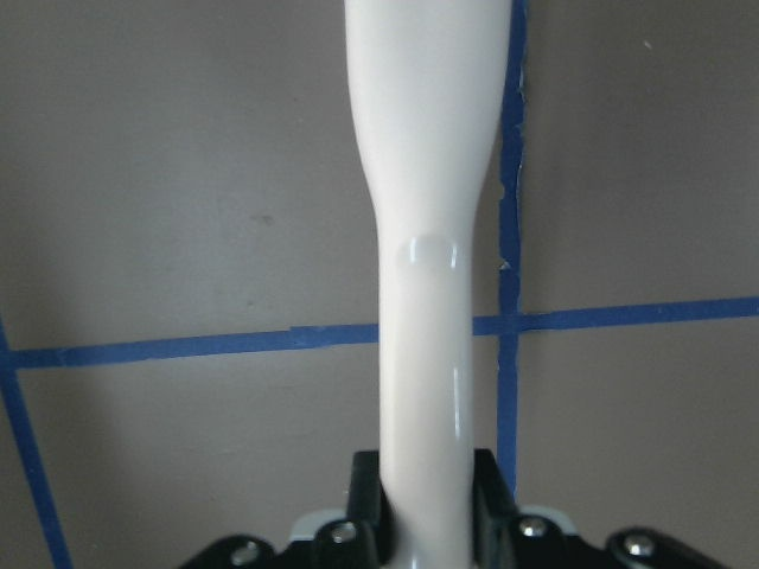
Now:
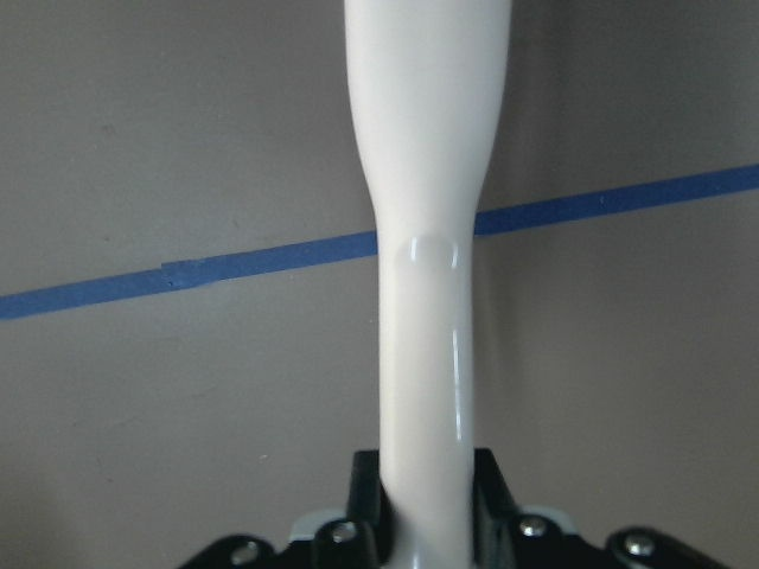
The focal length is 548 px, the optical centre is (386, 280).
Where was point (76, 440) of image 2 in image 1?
[192, 463]
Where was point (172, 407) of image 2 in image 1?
[277, 443]
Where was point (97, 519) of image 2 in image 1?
[196, 531]
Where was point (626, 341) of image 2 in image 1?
[664, 427]
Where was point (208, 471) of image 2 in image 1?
[297, 499]
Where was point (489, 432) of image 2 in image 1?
[538, 490]
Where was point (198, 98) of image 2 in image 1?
[343, 203]
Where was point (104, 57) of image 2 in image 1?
[275, 165]
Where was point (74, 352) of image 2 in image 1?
[204, 391]
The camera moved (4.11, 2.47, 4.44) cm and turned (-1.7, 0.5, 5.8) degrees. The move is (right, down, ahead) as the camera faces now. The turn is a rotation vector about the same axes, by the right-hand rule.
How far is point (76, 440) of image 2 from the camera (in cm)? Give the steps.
In image 1: (192, 463)
Lens distortion: small
With the camera's turn undone = (192, 463) rotated by (1.7, -0.5, -5.8) degrees = (207, 464)
Shift in x = 207 - 76 = 131 px
Pixels from centre = 207 - 386 = -179 px
Depth = (focal length × move right - pixels from centre × move ahead) / shift = (548 × 4.11 - (-179) × 4.44) / 131 = (2252.28 - (-794.76)) / 131 = 3047.04 / 131 = 23.3 cm
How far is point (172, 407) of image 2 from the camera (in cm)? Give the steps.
In image 1: (277, 443)
Lens distortion: small
With the camera's turn undone = (277, 443) rotated by (1.7, -0.5, -5.8) degrees = (289, 436)
Shift in x = 289 - 172 = 117 px
Pixels from centre = 289 - 386 = -97 px
Depth = (focal length × move right - pixels from centre × move ahead) / shift = (548 × 4.11 - (-97) × 4.44) / 117 = (2252.28 - (-430.68)) / 117 = 2682.96 / 117 = 22.9 cm
